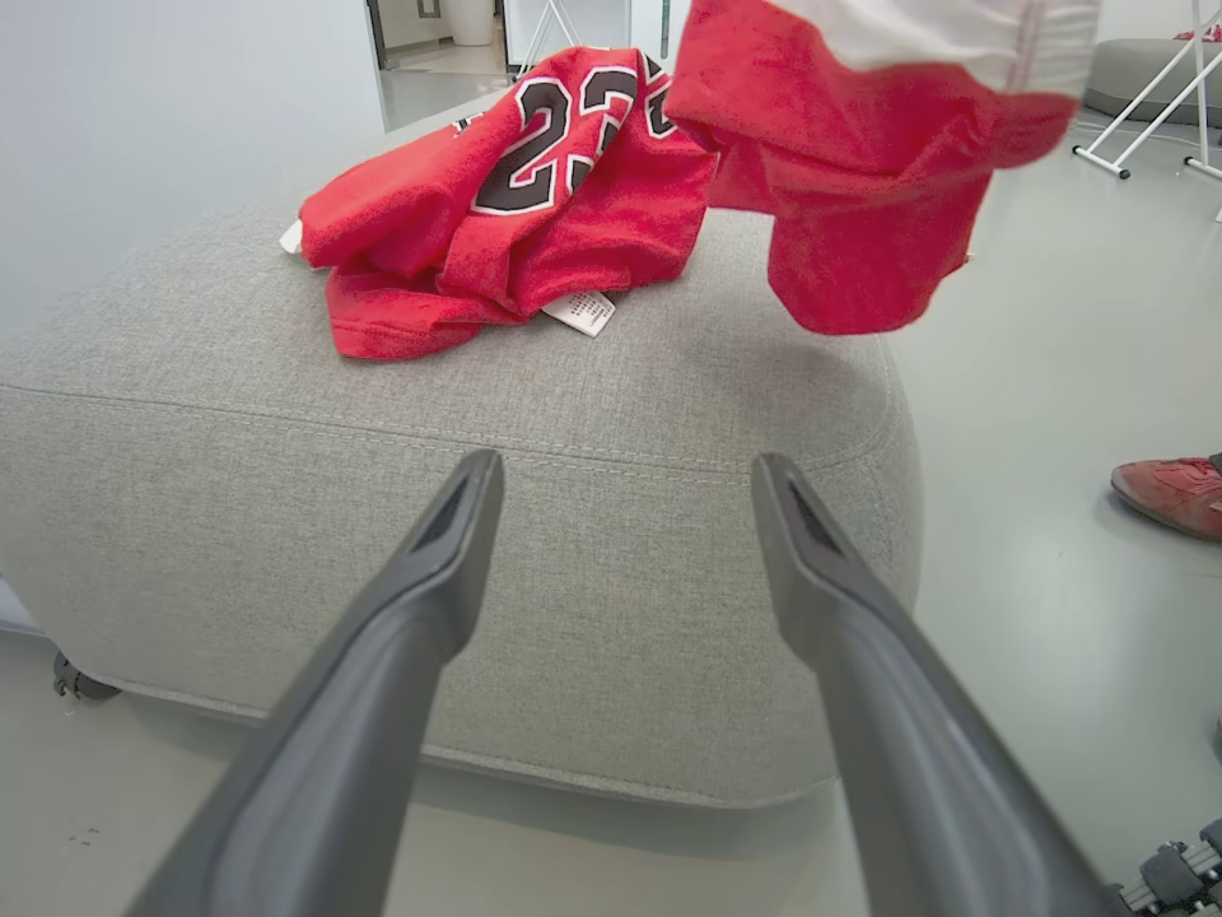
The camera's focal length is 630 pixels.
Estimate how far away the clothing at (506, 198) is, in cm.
29.1
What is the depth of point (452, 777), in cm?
46.4
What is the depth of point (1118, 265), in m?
1.368
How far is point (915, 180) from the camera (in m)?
0.171
